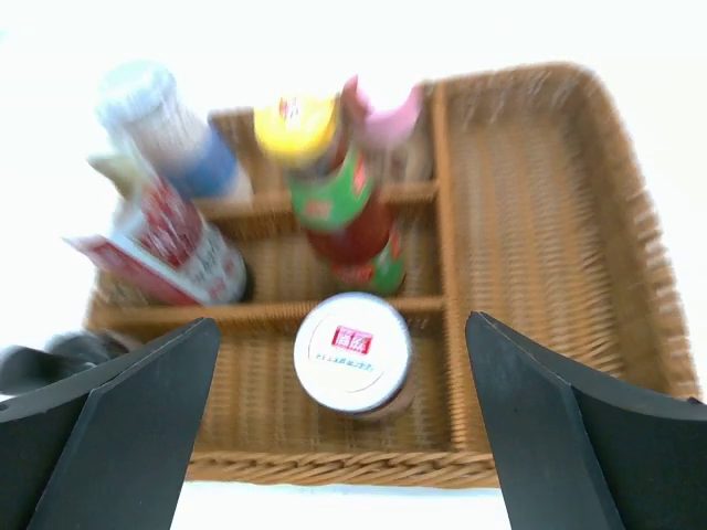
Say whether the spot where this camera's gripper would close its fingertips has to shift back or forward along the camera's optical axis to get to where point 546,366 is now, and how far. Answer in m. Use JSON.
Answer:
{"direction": "back", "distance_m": 0.055}

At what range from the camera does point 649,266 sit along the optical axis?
25.9 cm

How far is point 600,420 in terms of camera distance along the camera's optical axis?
0.222 feet

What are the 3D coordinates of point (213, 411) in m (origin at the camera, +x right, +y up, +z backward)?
(-0.110, -0.110, -0.335)

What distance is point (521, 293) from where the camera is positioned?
0.320 meters

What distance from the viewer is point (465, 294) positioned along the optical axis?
0.328m

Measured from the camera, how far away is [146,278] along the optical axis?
0.875 feet

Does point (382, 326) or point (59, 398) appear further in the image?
point (382, 326)

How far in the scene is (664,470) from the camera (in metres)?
0.054

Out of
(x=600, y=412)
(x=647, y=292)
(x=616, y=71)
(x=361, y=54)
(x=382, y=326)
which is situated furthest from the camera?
(x=361, y=54)

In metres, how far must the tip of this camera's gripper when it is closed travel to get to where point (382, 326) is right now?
0.088

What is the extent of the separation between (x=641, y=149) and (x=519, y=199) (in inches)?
4.36

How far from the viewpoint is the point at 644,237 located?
26.7 centimetres

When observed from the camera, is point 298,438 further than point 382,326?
Yes

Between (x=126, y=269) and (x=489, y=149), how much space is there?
29.6 centimetres

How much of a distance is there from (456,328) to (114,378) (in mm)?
212

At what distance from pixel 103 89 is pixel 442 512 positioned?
0.358 m

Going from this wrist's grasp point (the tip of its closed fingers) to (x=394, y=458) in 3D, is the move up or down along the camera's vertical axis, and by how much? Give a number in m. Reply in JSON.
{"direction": "down", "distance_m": 0.089}

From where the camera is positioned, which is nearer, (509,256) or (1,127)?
(509,256)

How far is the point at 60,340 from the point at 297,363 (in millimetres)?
133

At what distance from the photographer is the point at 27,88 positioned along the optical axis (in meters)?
0.582

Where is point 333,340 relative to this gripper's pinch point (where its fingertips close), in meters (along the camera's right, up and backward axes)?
(-0.007, -0.020, -0.090)

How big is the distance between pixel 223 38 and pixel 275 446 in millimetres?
481

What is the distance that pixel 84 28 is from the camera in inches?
23.47

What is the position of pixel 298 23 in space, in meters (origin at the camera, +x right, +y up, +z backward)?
(-0.067, 0.292, -0.514)

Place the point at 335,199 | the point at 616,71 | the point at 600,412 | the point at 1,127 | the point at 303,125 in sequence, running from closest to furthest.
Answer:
the point at 600,412, the point at 303,125, the point at 335,199, the point at 616,71, the point at 1,127

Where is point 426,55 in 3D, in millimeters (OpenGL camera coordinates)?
(74, 220, -446)
